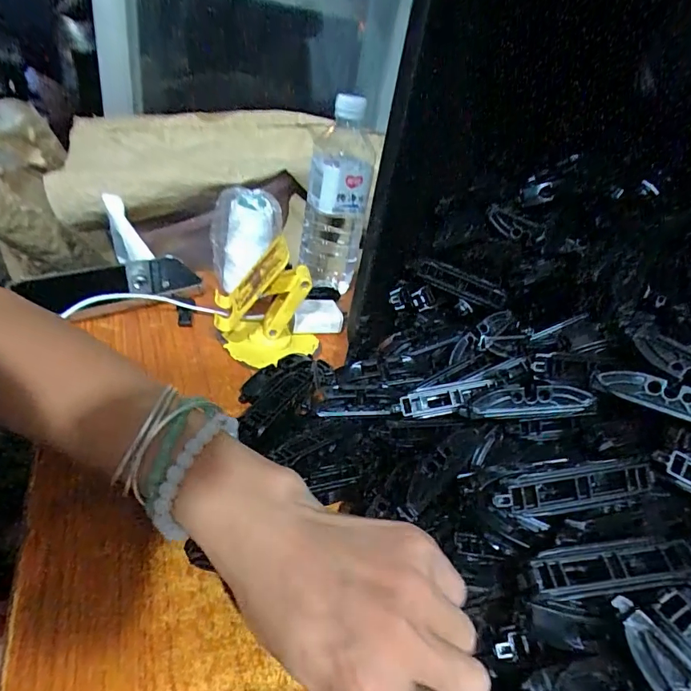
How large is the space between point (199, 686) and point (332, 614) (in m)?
0.096

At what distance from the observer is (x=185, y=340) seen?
42.8 centimetres

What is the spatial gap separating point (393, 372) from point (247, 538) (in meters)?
0.186

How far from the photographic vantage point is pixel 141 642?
220mm

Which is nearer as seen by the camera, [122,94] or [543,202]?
[543,202]

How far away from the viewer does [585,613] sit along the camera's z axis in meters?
0.193

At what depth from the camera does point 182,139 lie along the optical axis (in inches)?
34.49

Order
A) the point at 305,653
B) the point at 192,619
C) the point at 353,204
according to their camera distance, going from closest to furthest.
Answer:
the point at 305,653, the point at 192,619, the point at 353,204

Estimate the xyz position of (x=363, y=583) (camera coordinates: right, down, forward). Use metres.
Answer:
(0.007, 0.090, 0.173)

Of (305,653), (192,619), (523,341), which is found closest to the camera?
(305,653)

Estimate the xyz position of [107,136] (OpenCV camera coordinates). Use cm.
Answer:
(-46.7, -41.0, 89.3)

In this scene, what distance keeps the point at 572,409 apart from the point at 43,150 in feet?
3.953

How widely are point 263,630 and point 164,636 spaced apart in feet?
0.260

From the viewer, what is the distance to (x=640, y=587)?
194mm

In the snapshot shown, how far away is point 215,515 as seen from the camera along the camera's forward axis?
20.0 centimetres

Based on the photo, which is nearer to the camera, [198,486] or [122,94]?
[198,486]

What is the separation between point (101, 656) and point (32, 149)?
42.52 inches

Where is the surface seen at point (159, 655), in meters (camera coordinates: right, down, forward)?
(-0.089, 0.147, 0.216)

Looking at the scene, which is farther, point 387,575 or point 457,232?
point 457,232

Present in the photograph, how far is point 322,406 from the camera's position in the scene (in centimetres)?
32.9

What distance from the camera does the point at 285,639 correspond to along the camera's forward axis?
0.562 ft

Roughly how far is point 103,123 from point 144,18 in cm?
61.2

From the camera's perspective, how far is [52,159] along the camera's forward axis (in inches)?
40.21
